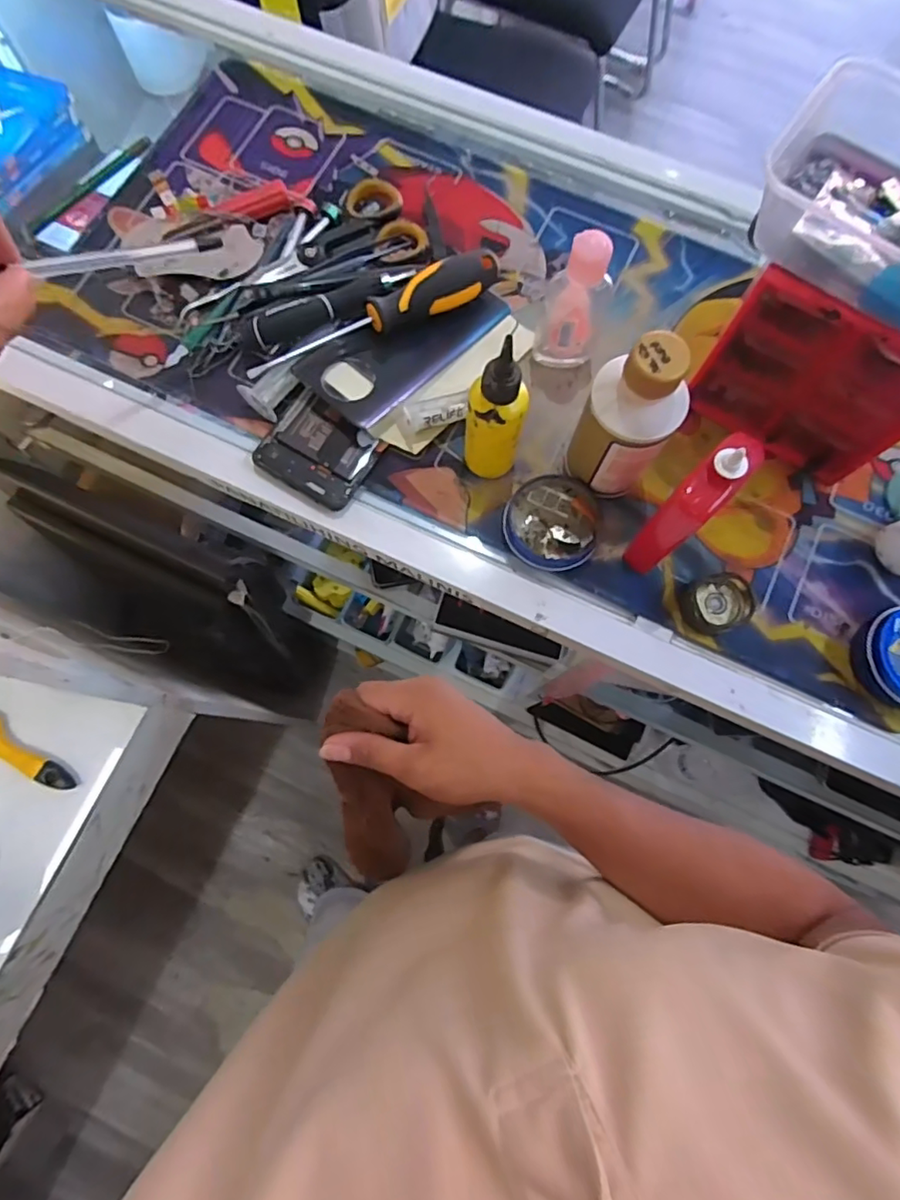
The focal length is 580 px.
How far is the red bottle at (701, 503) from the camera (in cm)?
33.9
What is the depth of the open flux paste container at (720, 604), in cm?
38.4
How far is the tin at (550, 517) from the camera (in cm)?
39.5
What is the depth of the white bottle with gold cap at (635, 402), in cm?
35.0
